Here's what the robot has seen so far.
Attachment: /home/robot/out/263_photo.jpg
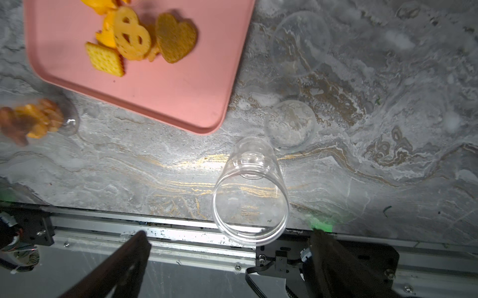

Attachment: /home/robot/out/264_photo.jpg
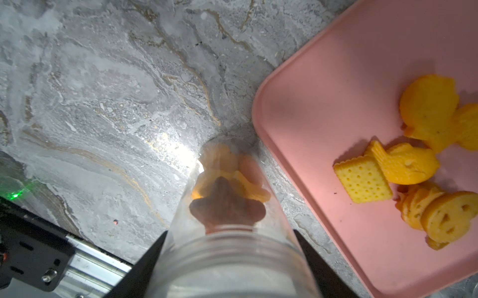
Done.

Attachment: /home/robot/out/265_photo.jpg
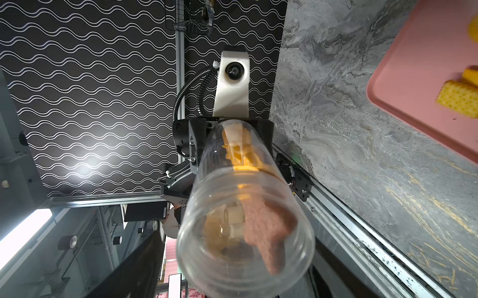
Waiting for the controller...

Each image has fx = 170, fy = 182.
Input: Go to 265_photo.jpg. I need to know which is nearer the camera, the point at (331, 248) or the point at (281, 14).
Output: point at (331, 248)
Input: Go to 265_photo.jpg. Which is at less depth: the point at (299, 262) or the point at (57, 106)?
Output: point at (299, 262)
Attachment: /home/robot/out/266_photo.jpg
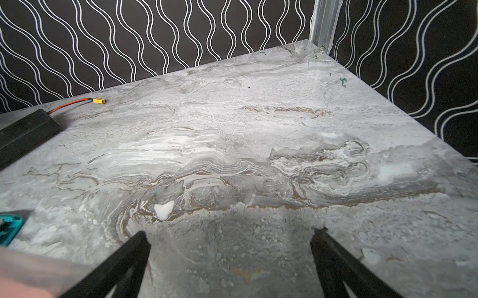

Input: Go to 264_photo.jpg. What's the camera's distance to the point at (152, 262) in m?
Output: 0.071
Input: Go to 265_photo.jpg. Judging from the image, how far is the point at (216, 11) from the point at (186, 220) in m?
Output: 0.752
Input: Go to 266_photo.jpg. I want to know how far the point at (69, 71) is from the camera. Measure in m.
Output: 0.387
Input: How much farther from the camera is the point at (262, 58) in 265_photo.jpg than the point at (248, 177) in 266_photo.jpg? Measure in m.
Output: 0.543
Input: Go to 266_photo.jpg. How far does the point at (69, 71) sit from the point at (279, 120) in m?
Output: 0.486
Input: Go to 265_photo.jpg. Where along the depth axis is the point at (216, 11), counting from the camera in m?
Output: 0.630
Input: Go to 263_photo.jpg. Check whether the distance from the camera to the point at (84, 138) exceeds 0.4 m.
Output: No
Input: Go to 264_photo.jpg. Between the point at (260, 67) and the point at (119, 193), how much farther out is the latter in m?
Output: 0.035
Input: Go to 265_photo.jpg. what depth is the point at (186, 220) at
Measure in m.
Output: 0.072
